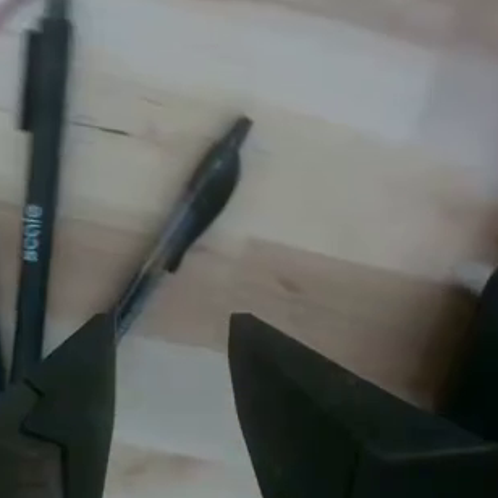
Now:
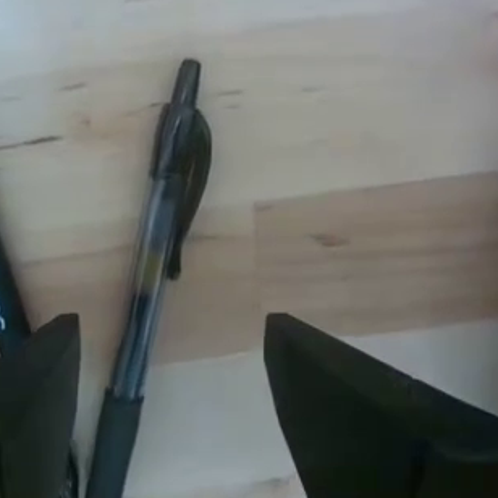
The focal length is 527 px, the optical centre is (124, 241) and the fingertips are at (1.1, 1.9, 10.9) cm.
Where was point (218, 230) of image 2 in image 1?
[216, 248]
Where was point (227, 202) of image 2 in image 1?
[230, 229]
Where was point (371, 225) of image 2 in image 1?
[321, 285]
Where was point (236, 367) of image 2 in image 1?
[198, 359]
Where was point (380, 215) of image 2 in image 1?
[330, 280]
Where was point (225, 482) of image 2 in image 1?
[158, 447]
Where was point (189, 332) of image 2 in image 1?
[169, 317]
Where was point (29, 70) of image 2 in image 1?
[128, 76]
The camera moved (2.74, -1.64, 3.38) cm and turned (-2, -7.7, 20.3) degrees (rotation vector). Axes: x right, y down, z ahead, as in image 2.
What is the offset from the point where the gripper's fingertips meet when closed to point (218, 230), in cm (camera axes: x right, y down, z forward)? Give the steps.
Same point in image 1: (216, 248)
Lens distortion: small
With the camera's turn undone = (216, 248) rotated by (2, 7.7, -20.3) degrees = (283, 184)
Disparity in x = 283 - 218 = 65 px
Pixels from centre = 283 - 124 = 159 px
Depth = (focal length × move right - pixels from centre × move ahead) / disparity = (527 × 2.74 - 159 × 3.38) / 65 = (1443.98 - 537.42) / 65 = 906.56 / 65 = 13.9 cm
Right of the camera = (x - centre x) × depth / focal length = (218 - 124) × 13.9 / 527 = 2.5 cm
Down from the camera = (y - centre y) × depth / focal length = (230 - 241) × 13.9 / 527 = -0.3 cm
From the fingertips = (right, down, depth) - fingertips = (2.5, -0.3, 13.9) - (1.1, 1.9, 10.9) = (1.4, -2.2, 3.0) cm
Between the fingers? no
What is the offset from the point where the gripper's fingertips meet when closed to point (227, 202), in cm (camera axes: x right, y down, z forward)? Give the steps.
Same point in image 1: (230, 229)
Lens distortion: small
With the camera's turn undone = (230, 229) rotated by (2, 7.7, -20.3) degrees = (290, 160)
Disparity in x = 290 - 227 = 63 px
Pixels from centre = 290 - 124 = 166 px
Depth = (focal length × move right - pixels from centre × move ahead) / disparity = (527 × 2.74 - 166 × 3.38) / 63 = (1443.98 - 561.08) / 63 = 882.9 / 63 = 14.0 cm
Right of the camera = (x - centre x) × depth / focal length = (227 - 124) × 14.0 / 527 = 2.7 cm
Down from the camera = (y - centre y) × depth / focal length = (202 - 241) × 14.0 / 527 = -1.0 cm
From the fingertips = (right, down, depth) - fingertips = (2.7, -1.0, 14.0) - (1.1, 1.9, 10.9) = (1.6, -2.9, 3.1) cm
Between the fingers? no
